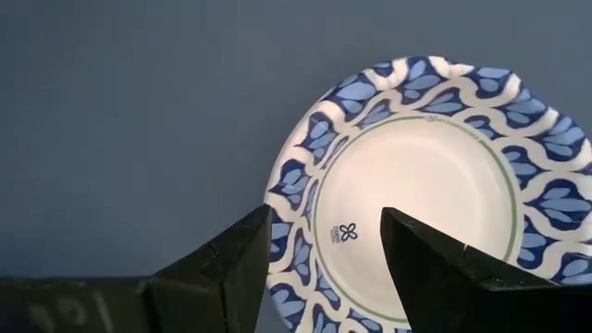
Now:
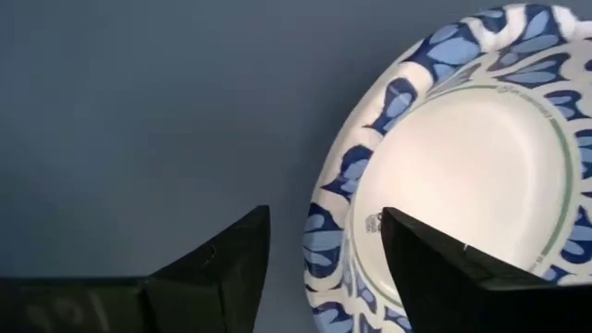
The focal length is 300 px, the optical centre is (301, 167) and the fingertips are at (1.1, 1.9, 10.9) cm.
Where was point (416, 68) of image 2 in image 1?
[329, 104]
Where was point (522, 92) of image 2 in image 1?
[446, 119]
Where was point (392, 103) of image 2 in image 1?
[314, 128]
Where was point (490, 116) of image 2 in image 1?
[426, 141]
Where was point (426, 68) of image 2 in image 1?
[337, 104]
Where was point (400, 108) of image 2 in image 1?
[320, 132]
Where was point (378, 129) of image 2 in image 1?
[306, 147]
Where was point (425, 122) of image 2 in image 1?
[368, 149]
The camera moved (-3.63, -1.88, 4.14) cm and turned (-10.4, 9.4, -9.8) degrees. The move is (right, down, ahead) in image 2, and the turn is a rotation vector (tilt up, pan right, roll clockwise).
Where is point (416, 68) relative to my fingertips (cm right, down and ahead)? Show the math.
Same point in image 1: (329, 104)
Lens distortion: small
Without the rotation = (329, 104) rotated by (10.4, -9.4, 9.8) degrees = (296, 47)
Shift in x = 296 - 416 = -120 px
Pixels from centre = 296 - 301 = -5 px
Depth = (focal length * move right - pixels from centre * move ahead) / shift = (300 * (-3.63) - (-5) * 4.14) / (-120) = (-1089 - (-20.7)) / (-120) = -1068.3 / (-120) = 8.9 cm
Right of the camera = (x - centre x) * depth / focal length = (416 - 301) * 8.9 / 300 = 3.4 cm
Down from the camera = (y - centre y) * depth / focal length = (68 - 167) * 8.9 / 300 = -2.9 cm
Offset = (right, down, depth) - fingertips = (3.4, -2.9, 8.9) - (1.1, 1.9, 10.9) = (2.3, -4.8, -2.0) cm
Would closing now pinch that exact spot? no
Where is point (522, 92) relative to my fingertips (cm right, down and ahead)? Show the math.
Same point in image 1: (446, 119)
Lens distortion: small
Without the rotation = (446, 119) rotated by (10.4, -9.4, 9.8) degrees = (404, 87)
Shift in x = 404 - 522 = -118 px
Pixels from centre = 404 - 301 = 103 px
Depth = (focal length * move right - pixels from centre * move ahead) / shift = (300 * (-3.63) - 103 * 4.14) / (-118) = (-1089 - 426.42) / (-118) = -1515.42 / (-118) = 12.8 cm
Right of the camera = (x - centre x) * depth / focal length = (522 - 301) * 12.8 / 300 = 9.4 cm
Down from the camera = (y - centre y) * depth / focal length = (92 - 167) * 12.8 / 300 = -3.2 cm
Offset = (right, down, depth) - fingertips = (9.4, -3.2, 12.8) - (1.1, 1.9, 10.9) = (8.3, -5.1, 1.9) cm
Would closing now pinch that exact spot? no
